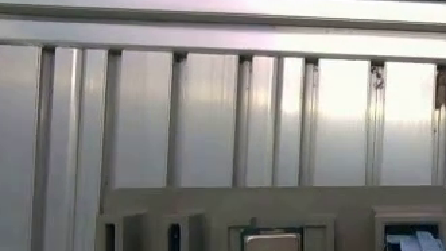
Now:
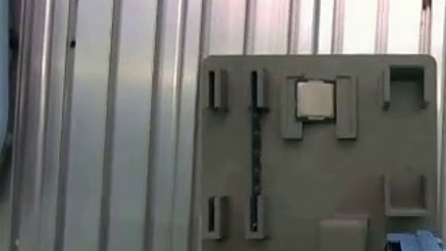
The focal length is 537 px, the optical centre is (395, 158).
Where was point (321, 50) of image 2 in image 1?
[283, 176]
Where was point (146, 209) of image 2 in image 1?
out of view
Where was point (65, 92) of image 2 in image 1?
out of view
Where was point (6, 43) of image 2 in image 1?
out of view
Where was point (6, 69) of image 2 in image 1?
out of view
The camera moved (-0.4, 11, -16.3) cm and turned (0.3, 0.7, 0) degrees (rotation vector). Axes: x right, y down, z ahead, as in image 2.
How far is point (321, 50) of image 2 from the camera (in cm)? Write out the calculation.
Match in image 1: (283, 176)
Lens distortion: small
Corrected for the turn = (283, 176) rotated by (-0.3, -0.7, 0) degrees = (276, 179)
Parallax in y = 179 - 50 = 129 px
Pixels from centre = 179 - 158 = 21 px
Depth = (focal length · move down - pixels from centre · move ahead) / parallax = (537 · 11 - 21 · (-16.3)) / 129 = (5907 - (-342.3)) / 129 = 6249.3 / 129 = 48.4 cm
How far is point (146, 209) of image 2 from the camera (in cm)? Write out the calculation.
Match in image 1: out of view, so can't triangulate
Estimated depth ≈ 47.7 cm
